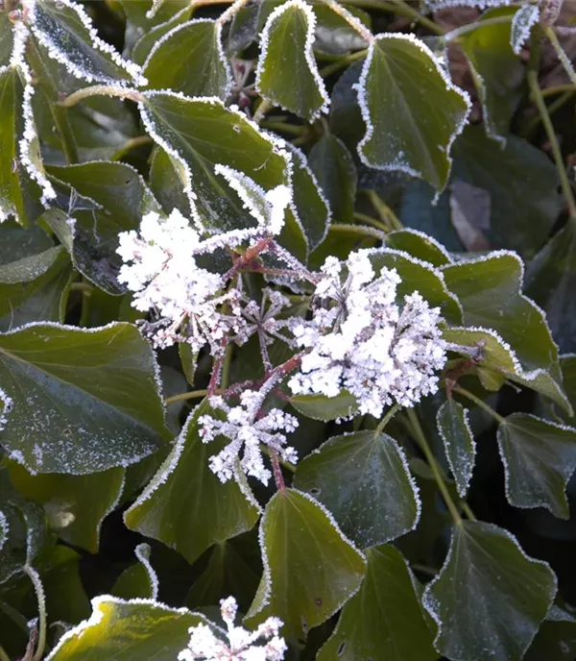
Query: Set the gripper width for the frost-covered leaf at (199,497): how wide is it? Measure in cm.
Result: 4.7 centimetres.
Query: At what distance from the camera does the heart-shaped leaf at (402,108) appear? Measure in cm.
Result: 39.3 centimetres.
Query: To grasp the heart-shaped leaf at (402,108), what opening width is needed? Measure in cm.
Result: 3.4 centimetres.
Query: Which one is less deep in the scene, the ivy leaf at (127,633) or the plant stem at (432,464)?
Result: The ivy leaf.
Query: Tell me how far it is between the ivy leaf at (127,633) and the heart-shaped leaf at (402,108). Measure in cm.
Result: 18.8 centimetres.
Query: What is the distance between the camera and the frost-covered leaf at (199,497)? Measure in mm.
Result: 364 millimetres.
